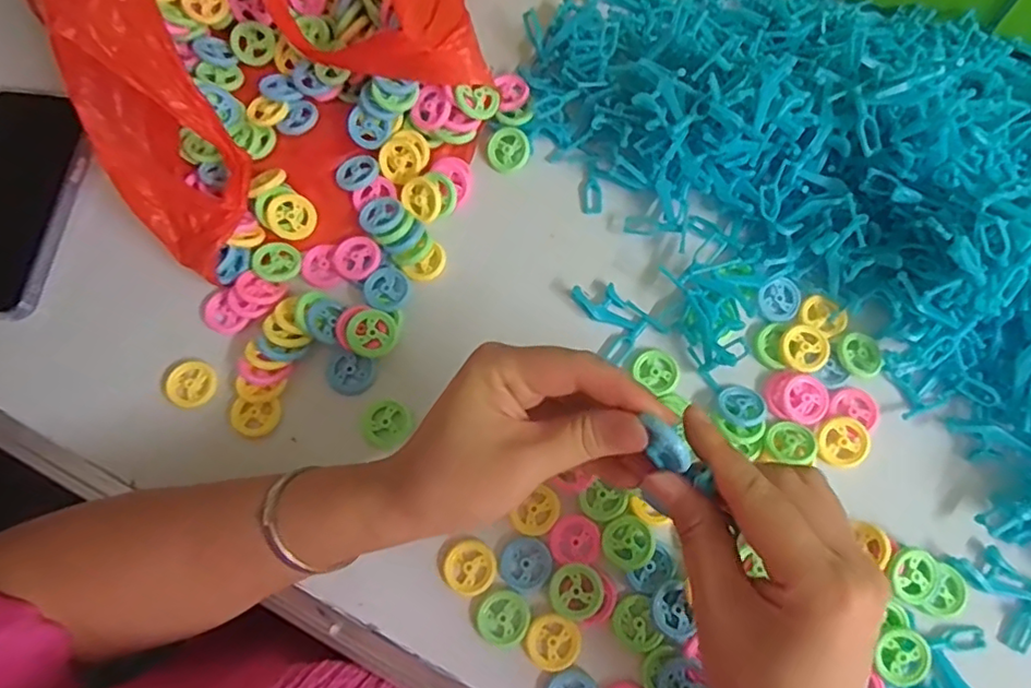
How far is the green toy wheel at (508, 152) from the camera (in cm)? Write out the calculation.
Edges: (508, 126), (508, 173)
Real size: about 3.2 cm
Apparent size = 173 - 126 = 47 px
Focal length: about 620 px
Distance from the camera = focal length * real size / apparent size = 620 * 3.2 / 47 = 42.2 cm
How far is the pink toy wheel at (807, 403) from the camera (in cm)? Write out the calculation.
Edges: (807, 374), (807, 426)
Real size: about 3.1 cm
Apparent size = 426 - 374 = 52 px
Distance from the camera = focal length * real size / apparent size = 620 * 3.1 / 52 = 37.0 cm
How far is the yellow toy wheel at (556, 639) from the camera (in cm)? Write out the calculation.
Edges: (552, 612), (552, 673)
Real size: about 3.3 cm
Apparent size = 673 - 612 = 61 px
Distance from the camera = focal length * real size / apparent size = 620 * 3.3 / 61 = 33.5 cm
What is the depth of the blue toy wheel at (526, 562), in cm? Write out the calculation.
Edges: (525, 536), (525, 595)
Real size: about 3.3 cm
Apparent size = 595 - 536 = 59 px
Distance from the camera = focal length * real size / apparent size = 620 * 3.3 / 59 = 34.7 cm
